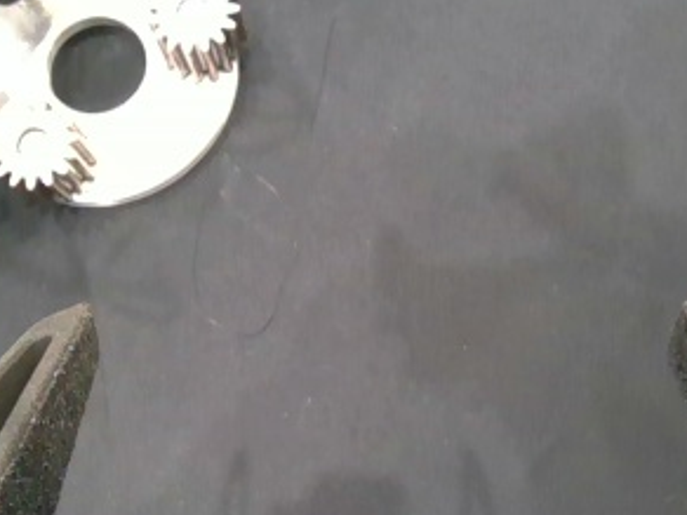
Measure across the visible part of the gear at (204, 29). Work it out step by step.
True size: about 4.2 cm
Edges: (167, 60), (237, 3)
Apparent size = sqrt((237 - 167)^2 + (60 - 3)^2) = 90 px
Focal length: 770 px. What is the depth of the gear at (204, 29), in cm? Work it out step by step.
Distance = focal length * true size / apparent size = 770 * 4.2 / 90 = 35.9 cm
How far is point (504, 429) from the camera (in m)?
0.346
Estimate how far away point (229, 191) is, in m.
0.365
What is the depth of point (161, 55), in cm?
36.8
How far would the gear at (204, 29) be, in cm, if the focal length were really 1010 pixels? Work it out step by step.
Distance = focal length * true size / apparent size = 1010 * 4.2 / 90 = 47.1 cm
